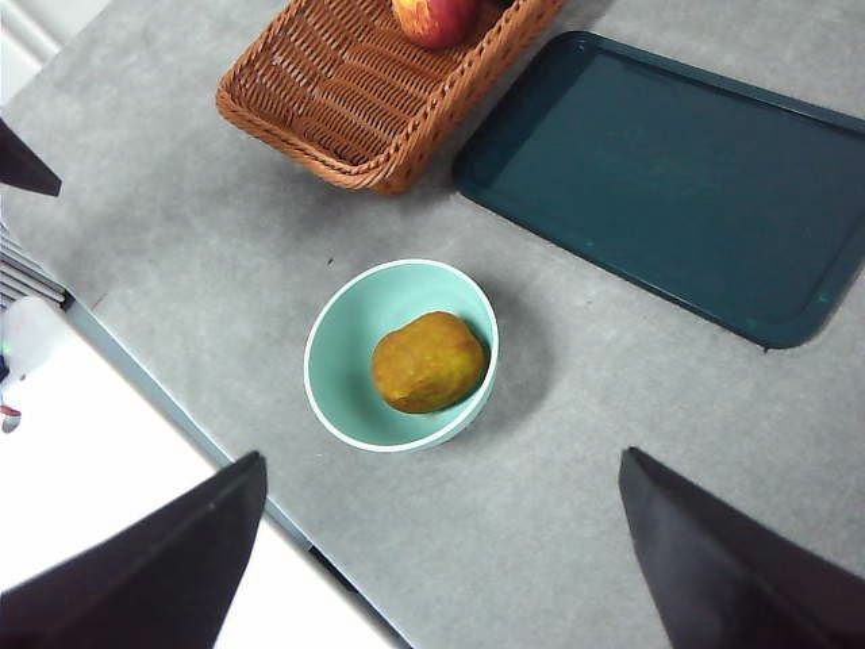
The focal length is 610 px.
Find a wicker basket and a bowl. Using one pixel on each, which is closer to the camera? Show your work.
Wicker basket: at (331, 87), depth ≈ 53.0 cm
Bowl: at (395, 291), depth ≈ 39.3 cm
Comparison: 39.3 < 53.0
Closer to the camera: bowl
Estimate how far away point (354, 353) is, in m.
0.392
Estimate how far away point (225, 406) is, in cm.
44.1
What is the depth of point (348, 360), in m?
0.387
